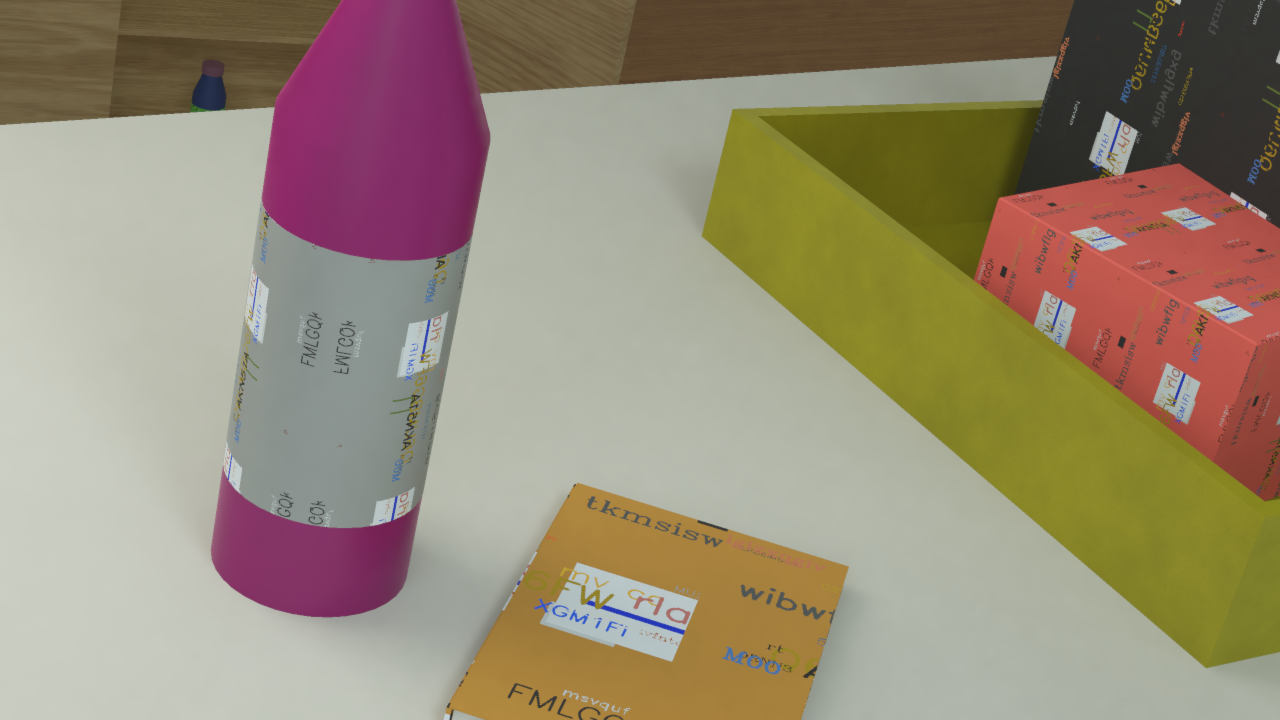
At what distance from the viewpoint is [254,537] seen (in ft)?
2.764

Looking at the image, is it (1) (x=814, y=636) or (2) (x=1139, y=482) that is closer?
(1) (x=814, y=636)

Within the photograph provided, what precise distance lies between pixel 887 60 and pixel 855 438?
3244 millimetres

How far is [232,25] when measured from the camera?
3061mm

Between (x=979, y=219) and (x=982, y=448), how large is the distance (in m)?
0.300

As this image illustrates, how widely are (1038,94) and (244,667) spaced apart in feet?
2.971

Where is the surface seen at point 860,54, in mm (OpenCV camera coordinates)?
(408, -566, 4235)

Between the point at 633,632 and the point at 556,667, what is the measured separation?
4.2 cm

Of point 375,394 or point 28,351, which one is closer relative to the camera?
point 375,394

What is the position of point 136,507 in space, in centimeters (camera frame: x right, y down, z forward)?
(-19.6, 5.8, 89.2)

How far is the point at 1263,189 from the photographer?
114.4 cm

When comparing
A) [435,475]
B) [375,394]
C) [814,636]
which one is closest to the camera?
[375,394]

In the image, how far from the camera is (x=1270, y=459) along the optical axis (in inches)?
42.16

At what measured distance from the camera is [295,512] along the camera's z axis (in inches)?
32.73

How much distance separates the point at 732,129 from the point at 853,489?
259 mm

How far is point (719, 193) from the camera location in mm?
1219

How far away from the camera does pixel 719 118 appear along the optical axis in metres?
1.399

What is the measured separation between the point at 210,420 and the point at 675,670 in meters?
0.240

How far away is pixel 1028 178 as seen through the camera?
4.238 feet

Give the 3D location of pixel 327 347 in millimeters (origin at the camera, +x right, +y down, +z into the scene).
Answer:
(-109, -4, 800)

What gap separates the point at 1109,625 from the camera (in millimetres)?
966

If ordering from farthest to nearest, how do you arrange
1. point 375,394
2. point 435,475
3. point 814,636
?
1. point 435,475
2. point 814,636
3. point 375,394
